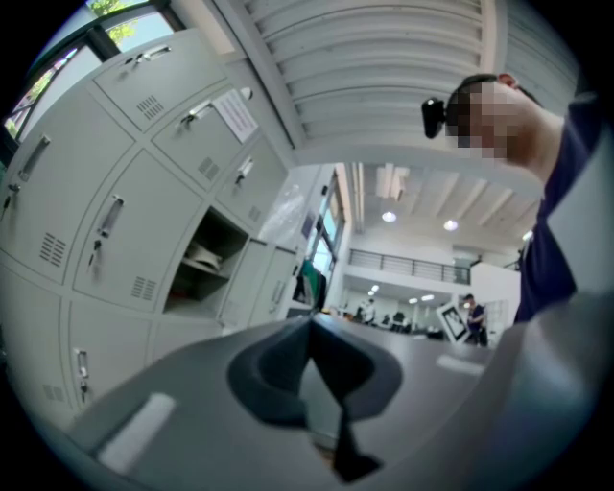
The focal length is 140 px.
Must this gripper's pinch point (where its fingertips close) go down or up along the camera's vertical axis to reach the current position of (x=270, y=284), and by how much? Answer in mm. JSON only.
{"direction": "down", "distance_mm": 121}

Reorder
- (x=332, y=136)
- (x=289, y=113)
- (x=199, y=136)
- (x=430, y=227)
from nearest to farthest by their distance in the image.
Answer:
1. (x=199, y=136)
2. (x=289, y=113)
3. (x=332, y=136)
4. (x=430, y=227)

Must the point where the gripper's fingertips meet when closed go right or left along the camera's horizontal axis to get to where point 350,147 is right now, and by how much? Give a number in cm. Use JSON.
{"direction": "right", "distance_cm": 41.4}

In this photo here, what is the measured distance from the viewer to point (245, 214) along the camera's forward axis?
2.012 feet

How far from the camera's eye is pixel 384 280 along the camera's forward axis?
5152 mm

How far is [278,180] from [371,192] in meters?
4.79

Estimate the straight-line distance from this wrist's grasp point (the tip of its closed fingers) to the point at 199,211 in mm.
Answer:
527

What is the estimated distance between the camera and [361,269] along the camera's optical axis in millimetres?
5571

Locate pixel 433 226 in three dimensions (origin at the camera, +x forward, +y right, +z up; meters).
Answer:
(4.920, 5.116, 0.730)

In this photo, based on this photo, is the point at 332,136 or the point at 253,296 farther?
the point at 332,136

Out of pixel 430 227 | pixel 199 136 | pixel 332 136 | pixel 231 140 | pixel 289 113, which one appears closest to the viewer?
pixel 199 136

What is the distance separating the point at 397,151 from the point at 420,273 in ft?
17.83

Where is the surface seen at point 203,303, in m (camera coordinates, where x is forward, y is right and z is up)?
(0.643, -0.574, -0.321)

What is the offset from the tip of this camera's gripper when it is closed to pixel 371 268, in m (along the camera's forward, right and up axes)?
(5.378, 2.460, -0.903)

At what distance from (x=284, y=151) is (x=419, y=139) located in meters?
1.44

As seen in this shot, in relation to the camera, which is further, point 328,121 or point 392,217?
point 392,217

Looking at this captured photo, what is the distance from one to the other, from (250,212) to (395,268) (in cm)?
591.1

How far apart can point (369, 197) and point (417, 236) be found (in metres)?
2.66

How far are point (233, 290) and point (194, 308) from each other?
22.2cm

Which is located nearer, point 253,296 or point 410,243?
point 253,296

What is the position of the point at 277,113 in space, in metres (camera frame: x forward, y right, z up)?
(1.199, -0.344, 1.389)

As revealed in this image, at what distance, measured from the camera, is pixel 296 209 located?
4.147 ft

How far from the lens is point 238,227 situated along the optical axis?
59.7 cm

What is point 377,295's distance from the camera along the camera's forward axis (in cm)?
543.0

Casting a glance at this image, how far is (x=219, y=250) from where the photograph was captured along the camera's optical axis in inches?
30.04

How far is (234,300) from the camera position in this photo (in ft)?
1.86

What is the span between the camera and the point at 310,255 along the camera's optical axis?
10.592 feet
